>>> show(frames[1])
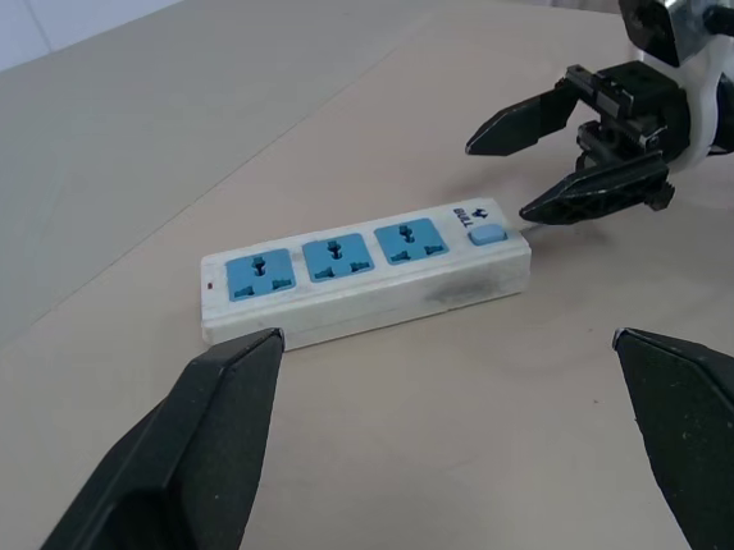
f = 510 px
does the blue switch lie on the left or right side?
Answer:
right
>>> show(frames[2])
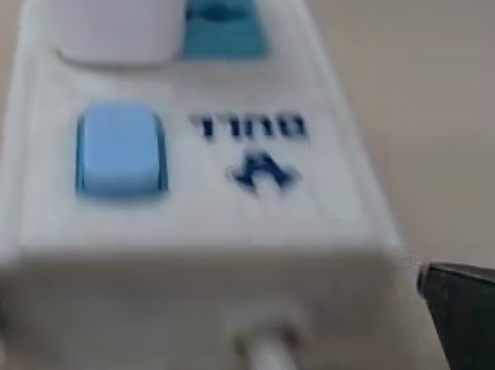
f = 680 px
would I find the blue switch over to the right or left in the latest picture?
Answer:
left
